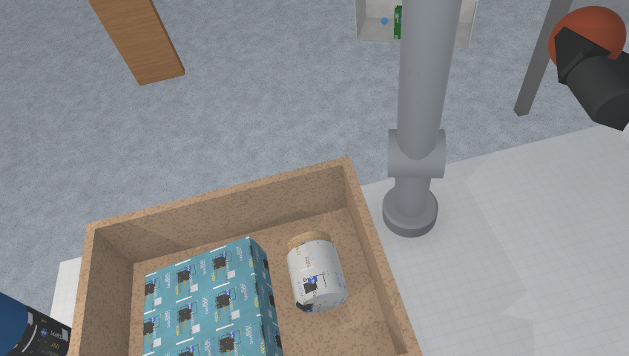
Question: I'm checking: the spot at (x=369, y=330) further than 30 cm from the camera?
Options: Yes | No
Answer: Yes

Question: How far back from the spot at (x=610, y=158) is the spot at (x=245, y=98) along the optical axis?
Options: 44.5 cm | 154.4 cm | 82.9 cm | 287.7 cm
Answer: 154.4 cm

Question: the jar at (x=315, y=272) vs the spot at (x=361, y=87), which is further away
Options: the spot at (x=361, y=87) | the jar at (x=315, y=272)
Answer: the spot at (x=361, y=87)

Question: Estimate depth: the spot at (x=380, y=297).
Options: 160.4 cm | 57.0 cm | 95.6 cm
Answer: 57.0 cm

Question: Which is farther away in this picture, the spot at (x=277, y=334) or the spot at (x=601, y=0)?
Options: the spot at (x=277, y=334) | the spot at (x=601, y=0)
Answer: the spot at (x=601, y=0)

Question: From the spot at (x=245, y=98), how far is the jar at (x=315, y=272)?
Options: 181.2 cm | 45.5 cm | 90.8 cm
Answer: 181.2 cm

